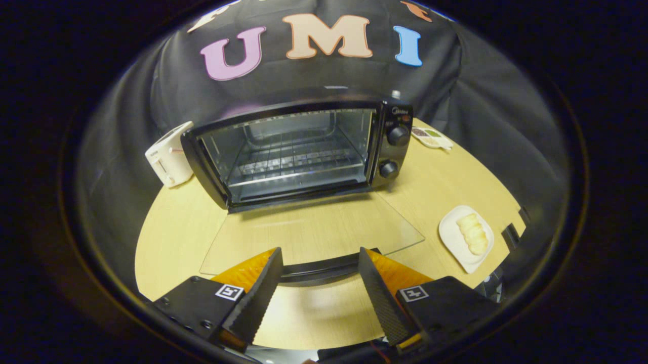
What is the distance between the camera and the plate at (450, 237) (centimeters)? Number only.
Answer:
22.4
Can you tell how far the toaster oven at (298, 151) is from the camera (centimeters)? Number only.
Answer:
37.2
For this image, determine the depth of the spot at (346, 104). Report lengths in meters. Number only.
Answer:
0.189
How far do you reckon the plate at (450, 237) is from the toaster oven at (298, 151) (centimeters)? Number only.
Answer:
37.9
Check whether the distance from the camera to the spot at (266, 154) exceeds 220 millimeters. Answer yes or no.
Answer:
yes
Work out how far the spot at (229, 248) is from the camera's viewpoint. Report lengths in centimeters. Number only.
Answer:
22.5
